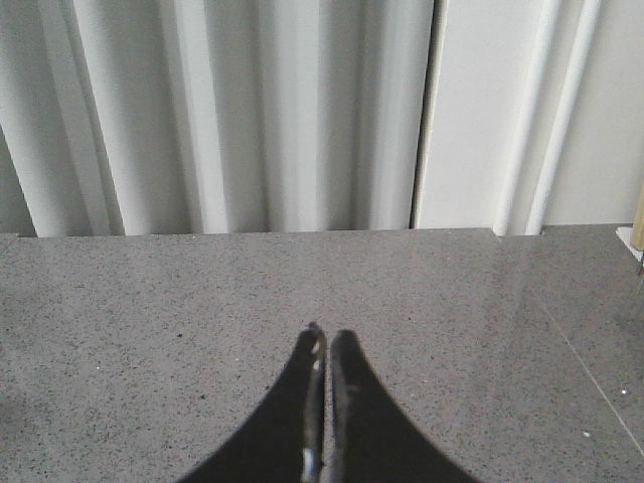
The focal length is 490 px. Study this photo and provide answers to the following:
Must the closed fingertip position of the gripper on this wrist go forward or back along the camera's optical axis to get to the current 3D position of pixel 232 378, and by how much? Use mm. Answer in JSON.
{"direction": "forward", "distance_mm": 366}

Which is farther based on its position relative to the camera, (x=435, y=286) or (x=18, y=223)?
(x=18, y=223)

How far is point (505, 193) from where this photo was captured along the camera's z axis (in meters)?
0.70

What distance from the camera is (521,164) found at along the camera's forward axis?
0.67 m

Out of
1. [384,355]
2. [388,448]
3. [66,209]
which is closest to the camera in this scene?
[388,448]

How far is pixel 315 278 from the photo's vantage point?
0.62 metres

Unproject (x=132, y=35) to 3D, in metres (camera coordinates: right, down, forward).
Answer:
(-0.235, -0.237, 0.603)

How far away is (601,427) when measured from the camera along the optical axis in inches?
17.17

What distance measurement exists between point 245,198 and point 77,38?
28.4 centimetres

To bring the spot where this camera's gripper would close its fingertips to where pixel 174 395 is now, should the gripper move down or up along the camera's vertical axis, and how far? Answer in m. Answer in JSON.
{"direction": "down", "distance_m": 0.123}

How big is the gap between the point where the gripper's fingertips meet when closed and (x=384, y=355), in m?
0.41

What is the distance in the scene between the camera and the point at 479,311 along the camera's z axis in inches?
22.45

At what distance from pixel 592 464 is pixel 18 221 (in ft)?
2.51

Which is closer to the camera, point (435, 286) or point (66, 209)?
point (435, 286)

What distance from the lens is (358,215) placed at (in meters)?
0.74

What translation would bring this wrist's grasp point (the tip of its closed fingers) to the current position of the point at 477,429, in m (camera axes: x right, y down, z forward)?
(0.132, 0.142, 0.317)

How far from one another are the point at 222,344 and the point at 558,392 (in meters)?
0.34

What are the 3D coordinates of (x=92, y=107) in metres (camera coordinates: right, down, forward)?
(-0.304, -0.161, 0.646)

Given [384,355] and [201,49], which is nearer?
[384,355]

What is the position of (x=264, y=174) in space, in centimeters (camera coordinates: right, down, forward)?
(-8.9, -8.2, 71.1)

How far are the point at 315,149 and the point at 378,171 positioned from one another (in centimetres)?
9.7

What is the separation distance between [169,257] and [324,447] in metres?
0.60

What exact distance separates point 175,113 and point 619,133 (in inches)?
23.53

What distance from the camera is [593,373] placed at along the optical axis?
490mm

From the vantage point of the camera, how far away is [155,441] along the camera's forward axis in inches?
16.70

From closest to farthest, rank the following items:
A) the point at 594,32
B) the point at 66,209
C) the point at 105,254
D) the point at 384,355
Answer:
the point at 384,355
the point at 594,32
the point at 105,254
the point at 66,209

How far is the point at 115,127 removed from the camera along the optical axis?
64.7cm
